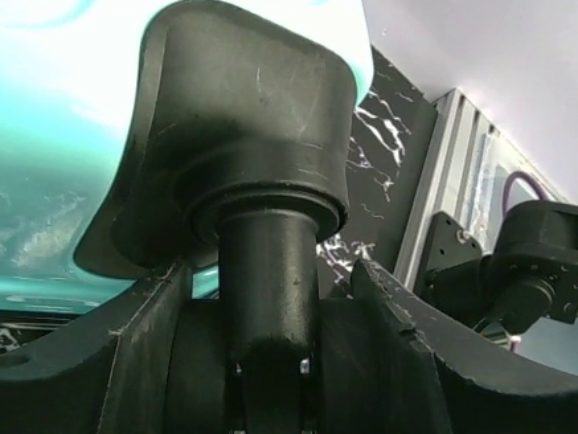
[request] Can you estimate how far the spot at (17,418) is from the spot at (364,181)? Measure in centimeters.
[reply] ~47.6 cm
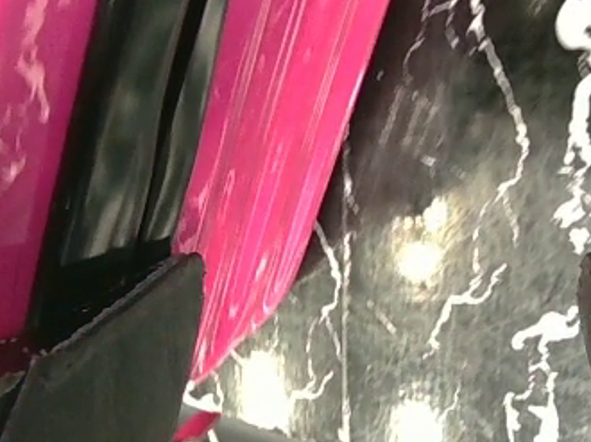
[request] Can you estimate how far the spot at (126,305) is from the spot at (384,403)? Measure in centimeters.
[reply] ~17.4 cm
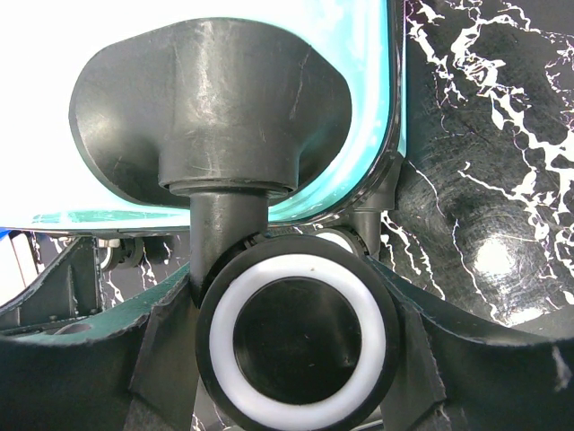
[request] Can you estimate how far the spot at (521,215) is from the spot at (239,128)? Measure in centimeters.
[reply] ~24.5 cm
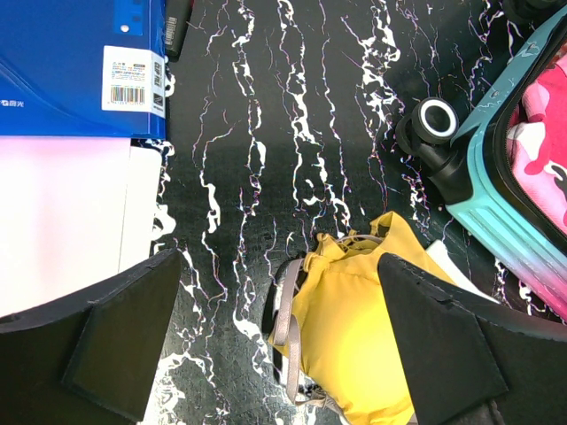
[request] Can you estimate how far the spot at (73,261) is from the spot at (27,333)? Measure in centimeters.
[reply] ~30.4 cm
